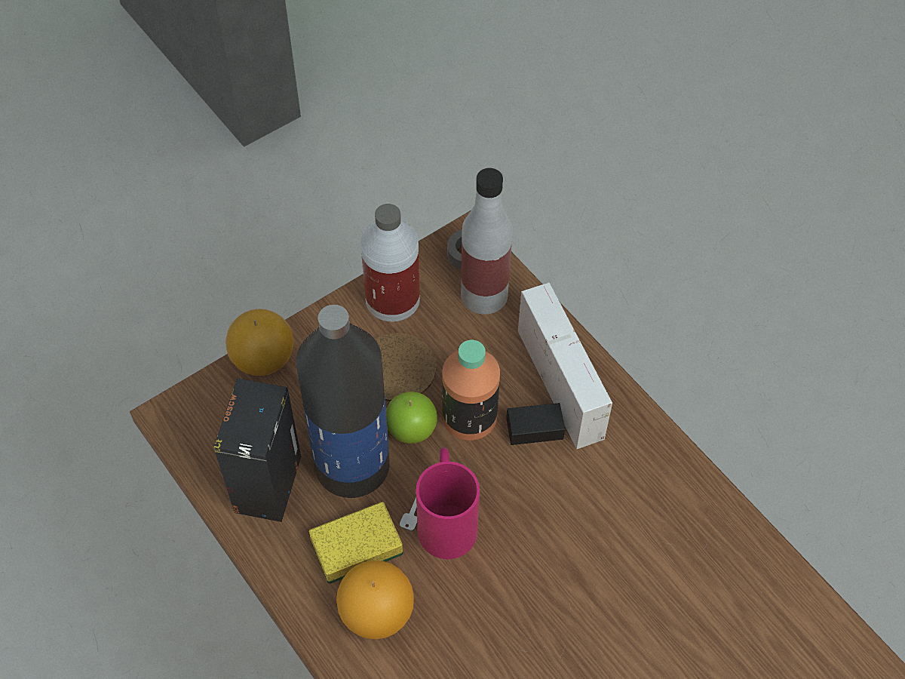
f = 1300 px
Question: Looking at this photo, is point column 863, row 456 or the coaster at column 406, row 364 farther from where the picture was taken? Tell me briefly.
Answer: point column 863, row 456

Question: Does the bottle at column 391, row 265 fall at a range of less than 2.1 m from the camera?
Answer: Yes

Question: Tell me the distance from the viewpoint to the box at column 563, row 365. Give it in m. Tell me briefly.
Answer: It's about 1.50 m away.

